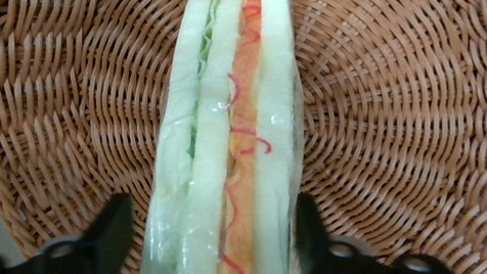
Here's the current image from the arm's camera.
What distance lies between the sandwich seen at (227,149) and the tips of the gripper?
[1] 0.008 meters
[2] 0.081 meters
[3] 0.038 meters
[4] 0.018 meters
3
